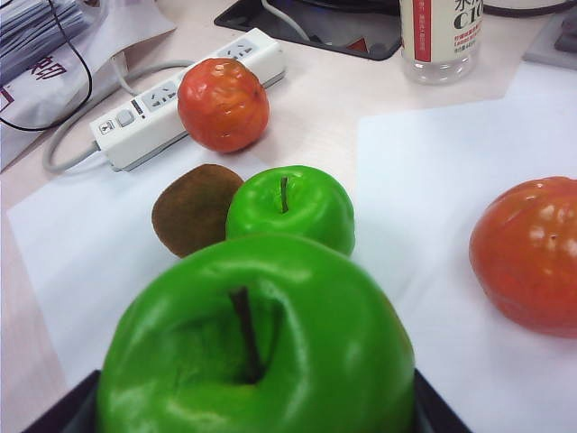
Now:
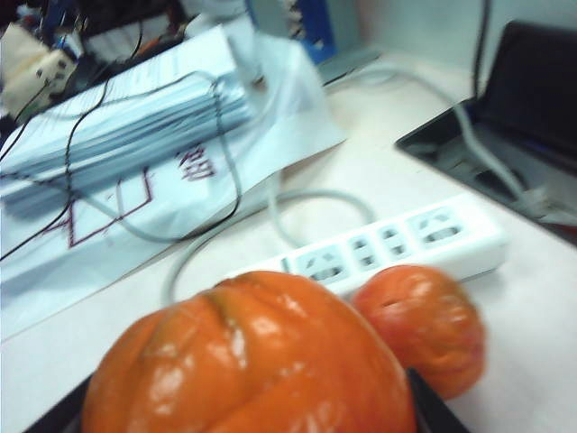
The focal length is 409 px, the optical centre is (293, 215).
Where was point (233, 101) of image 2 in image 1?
[68, 7]
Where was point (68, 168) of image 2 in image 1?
out of view
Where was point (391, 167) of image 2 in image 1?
[213, 37]
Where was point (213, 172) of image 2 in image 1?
[64, 70]
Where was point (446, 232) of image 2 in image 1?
[243, 52]
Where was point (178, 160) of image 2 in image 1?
[30, 70]
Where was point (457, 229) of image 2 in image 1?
[250, 49]
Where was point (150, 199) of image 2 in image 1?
[10, 102]
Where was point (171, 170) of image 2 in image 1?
[25, 78]
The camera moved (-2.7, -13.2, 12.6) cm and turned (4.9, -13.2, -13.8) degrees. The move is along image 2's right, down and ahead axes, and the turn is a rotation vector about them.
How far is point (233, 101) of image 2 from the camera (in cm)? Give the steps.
Match in image 1: (68, 7)
Lens distortion: small
Without the rotation = (68, 7) rotated by (-4.9, 13.2, 13.8) degrees = (228, 32)
Disparity in y = 32 - 101 = -69 px
Pixels from centre = 32 - 215 = -183 px
Depth = (focal length · move down - pixels from centre · move ahead) / disparity = (409 · (-13.2) - (-183) · 12.6) / (-69) = (-5398.8 - (-2305.8)) / (-69) = -3093 / (-69) = 44.8 cm
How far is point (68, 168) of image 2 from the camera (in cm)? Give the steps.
Match in image 1: out of view, so can't triangulate
Depth by eye ≈ 45.6 cm
